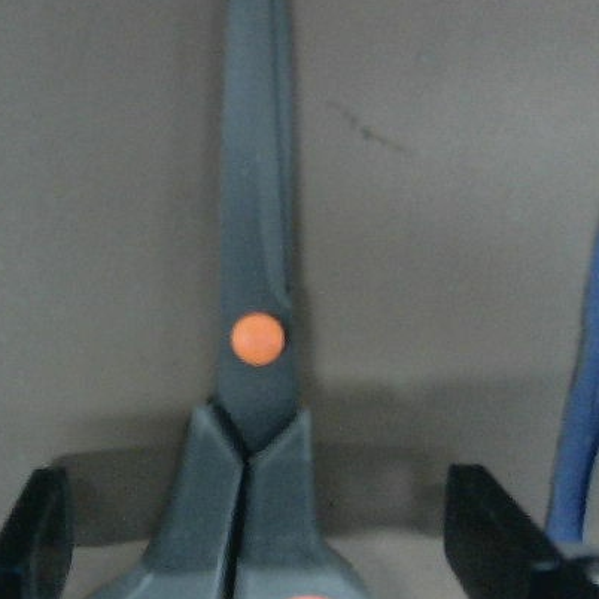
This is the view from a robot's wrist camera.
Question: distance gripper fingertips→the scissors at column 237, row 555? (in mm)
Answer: Roughly 19 mm

